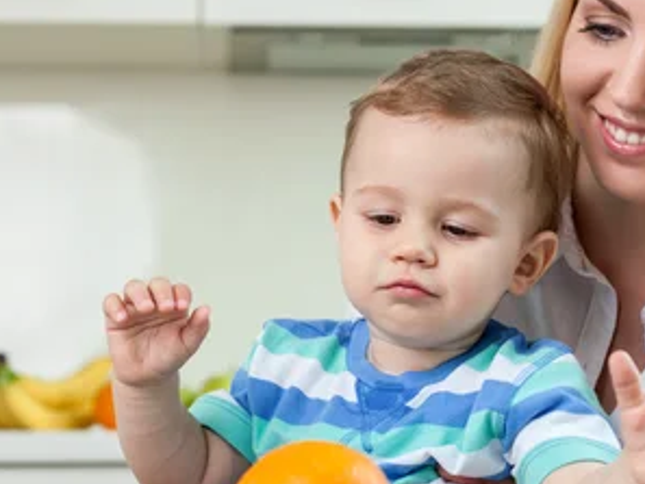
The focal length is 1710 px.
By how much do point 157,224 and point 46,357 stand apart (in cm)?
33

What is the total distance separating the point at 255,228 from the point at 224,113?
233 millimetres

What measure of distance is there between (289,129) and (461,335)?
2.19 m

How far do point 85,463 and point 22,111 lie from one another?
909 mm

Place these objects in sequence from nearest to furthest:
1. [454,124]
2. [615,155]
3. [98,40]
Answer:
[454,124], [615,155], [98,40]

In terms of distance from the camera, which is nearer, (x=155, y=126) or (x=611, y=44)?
(x=611, y=44)

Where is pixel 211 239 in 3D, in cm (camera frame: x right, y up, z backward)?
(-21, 0, -331)

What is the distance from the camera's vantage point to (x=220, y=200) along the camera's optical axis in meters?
3.31

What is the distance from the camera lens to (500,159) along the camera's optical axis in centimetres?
116

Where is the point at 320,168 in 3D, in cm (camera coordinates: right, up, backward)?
(0, 14, -331)

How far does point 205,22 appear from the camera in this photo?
9.77 feet

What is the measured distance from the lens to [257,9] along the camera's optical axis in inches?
117

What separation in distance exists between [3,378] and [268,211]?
2.09ft

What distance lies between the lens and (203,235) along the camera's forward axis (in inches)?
130

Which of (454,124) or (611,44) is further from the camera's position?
(611,44)

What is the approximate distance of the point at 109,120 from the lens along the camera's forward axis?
10.9ft

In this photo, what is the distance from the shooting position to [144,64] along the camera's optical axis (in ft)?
10.8

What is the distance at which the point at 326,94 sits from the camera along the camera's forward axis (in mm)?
3329

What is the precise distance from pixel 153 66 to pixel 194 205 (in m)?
0.28

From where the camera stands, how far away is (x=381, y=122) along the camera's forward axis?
1177 millimetres

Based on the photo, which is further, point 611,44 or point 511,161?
point 611,44

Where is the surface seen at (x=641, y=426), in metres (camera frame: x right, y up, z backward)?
(0.15, -0.09, -0.78)

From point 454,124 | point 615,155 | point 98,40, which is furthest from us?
point 98,40
